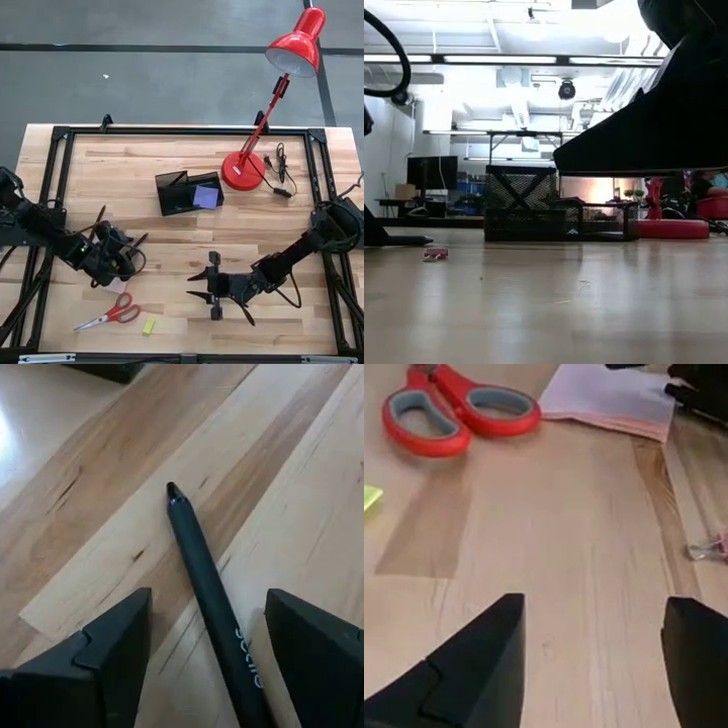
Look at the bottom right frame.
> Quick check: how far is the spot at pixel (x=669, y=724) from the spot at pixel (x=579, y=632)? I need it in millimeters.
42 mm
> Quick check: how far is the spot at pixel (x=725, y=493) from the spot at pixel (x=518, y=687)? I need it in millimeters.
184 mm
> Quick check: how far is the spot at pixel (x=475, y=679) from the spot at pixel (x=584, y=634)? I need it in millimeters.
116 mm
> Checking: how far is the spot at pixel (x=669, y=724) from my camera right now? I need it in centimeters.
15.8 cm
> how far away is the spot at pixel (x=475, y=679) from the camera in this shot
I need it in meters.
0.069 m
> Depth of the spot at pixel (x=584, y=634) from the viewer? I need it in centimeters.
18.1 cm
